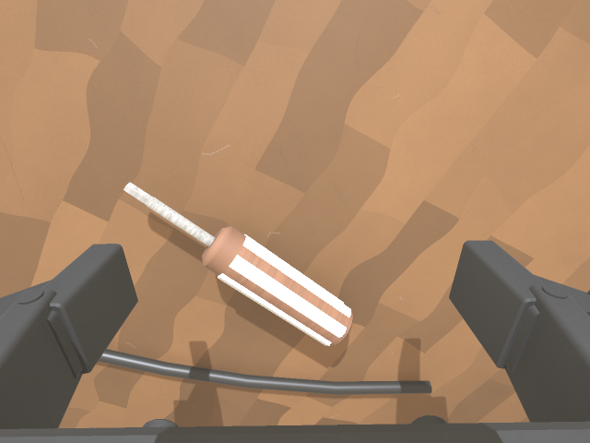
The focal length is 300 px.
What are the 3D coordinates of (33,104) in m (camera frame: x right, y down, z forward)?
(-0.099, -0.044, 0.115)

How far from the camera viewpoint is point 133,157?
0.124 m

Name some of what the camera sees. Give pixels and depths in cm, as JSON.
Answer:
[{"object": "screwdriver", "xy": [264, 277], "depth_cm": 12.4}]

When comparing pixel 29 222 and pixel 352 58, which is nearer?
pixel 352 58

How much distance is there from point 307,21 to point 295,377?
0.578 feet

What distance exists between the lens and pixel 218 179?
128 mm

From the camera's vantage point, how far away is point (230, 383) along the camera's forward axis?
0.170 meters

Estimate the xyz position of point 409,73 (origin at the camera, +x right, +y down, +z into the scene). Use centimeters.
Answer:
(4.2, -5.4, 11.2)

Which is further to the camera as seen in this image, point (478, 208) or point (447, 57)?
point (478, 208)

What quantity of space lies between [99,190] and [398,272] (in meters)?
0.140

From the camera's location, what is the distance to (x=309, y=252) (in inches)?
5.63

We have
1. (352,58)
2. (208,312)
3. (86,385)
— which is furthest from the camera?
(86,385)

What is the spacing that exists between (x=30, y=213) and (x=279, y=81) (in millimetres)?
122

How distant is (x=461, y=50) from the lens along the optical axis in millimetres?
109

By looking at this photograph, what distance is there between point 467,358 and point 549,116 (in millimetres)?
130

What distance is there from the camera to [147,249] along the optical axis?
14.2 cm

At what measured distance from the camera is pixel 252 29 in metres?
0.106

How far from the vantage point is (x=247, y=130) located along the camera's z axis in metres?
0.120
